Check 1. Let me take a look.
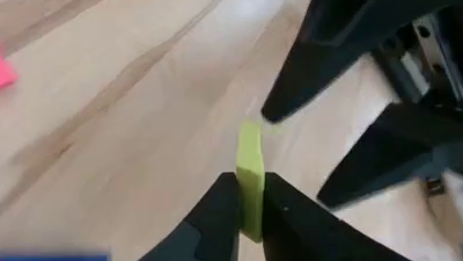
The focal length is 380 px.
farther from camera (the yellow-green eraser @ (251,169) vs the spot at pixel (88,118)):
The spot at pixel (88,118)
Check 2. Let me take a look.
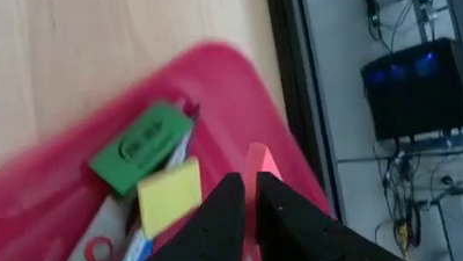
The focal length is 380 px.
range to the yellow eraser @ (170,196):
0.15m
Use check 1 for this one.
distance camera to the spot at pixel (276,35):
0.36m
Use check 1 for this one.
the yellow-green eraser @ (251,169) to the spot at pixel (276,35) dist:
0.29m
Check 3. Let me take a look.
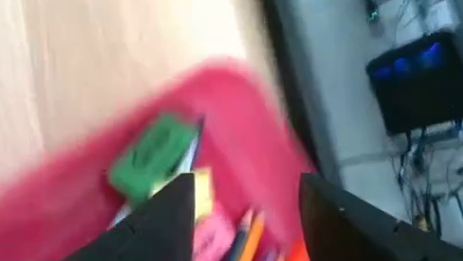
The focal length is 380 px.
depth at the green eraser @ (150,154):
0.17m
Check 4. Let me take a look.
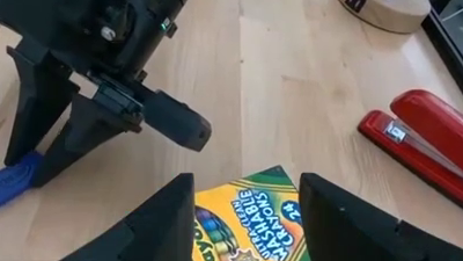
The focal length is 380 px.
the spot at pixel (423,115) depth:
0.34m
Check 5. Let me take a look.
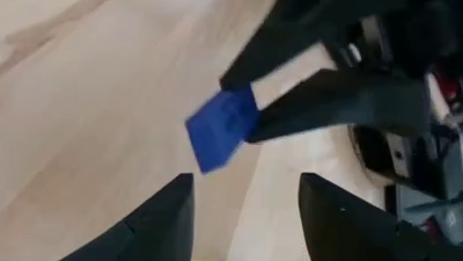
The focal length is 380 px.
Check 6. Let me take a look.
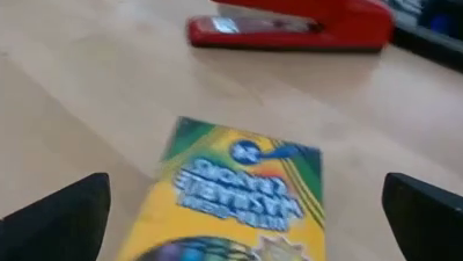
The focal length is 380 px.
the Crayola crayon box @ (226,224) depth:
0.14m
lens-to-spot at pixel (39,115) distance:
0.21m
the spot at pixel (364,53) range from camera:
0.35m
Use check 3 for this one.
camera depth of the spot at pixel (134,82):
0.19m
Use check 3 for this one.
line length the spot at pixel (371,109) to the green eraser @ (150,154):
2.07m
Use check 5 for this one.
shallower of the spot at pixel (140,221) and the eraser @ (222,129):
The spot at pixel (140,221)
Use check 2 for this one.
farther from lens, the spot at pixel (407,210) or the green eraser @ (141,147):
The spot at pixel (407,210)
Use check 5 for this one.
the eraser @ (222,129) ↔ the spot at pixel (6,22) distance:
0.14m
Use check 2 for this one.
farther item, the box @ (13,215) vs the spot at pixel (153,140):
The spot at pixel (153,140)
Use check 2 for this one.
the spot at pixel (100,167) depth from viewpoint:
0.15m
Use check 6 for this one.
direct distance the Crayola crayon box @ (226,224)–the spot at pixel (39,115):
0.13m
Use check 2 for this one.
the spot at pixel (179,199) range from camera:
0.16m
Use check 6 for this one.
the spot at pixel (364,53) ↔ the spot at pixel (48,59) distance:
0.27m
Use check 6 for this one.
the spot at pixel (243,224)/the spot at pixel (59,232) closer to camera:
The spot at pixel (59,232)
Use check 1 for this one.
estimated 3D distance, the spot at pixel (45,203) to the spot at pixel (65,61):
0.07m
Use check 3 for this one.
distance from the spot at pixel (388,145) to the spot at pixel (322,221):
2.18m
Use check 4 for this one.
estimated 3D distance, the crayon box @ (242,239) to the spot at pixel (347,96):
0.24m
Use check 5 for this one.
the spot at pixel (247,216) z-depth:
0.31m
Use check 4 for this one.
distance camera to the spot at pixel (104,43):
0.21m
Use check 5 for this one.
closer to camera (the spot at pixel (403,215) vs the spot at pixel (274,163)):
The spot at pixel (274,163)
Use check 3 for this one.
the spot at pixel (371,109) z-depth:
2.08m
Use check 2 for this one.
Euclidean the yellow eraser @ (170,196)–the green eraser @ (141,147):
0.02m
